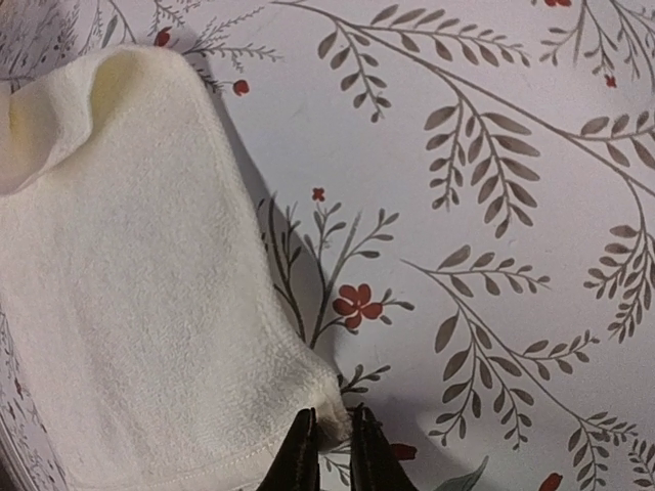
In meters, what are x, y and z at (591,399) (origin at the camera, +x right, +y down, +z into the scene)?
(0.073, 0.043, 0.071)

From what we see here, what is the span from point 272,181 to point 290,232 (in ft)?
0.05

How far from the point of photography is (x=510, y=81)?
79 millimetres

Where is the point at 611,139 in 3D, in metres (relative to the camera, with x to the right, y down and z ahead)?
(0.076, -0.028, 0.069)

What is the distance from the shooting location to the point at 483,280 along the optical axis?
0.08 meters

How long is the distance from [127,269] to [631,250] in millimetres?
171

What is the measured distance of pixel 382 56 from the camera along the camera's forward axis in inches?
3.58

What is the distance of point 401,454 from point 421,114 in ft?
0.32

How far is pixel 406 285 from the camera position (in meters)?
0.09

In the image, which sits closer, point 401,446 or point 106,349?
point 401,446

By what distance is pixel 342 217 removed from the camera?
0.315 feet

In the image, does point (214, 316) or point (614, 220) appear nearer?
point (614, 220)

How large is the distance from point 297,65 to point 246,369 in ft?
0.32

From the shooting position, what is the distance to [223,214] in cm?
10.9

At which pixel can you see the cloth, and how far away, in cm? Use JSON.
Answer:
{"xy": [133, 286], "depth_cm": 12.3}

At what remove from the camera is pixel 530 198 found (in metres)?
0.08

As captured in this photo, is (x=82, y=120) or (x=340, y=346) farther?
(x=82, y=120)

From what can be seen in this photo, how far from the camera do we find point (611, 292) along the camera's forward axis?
70 mm
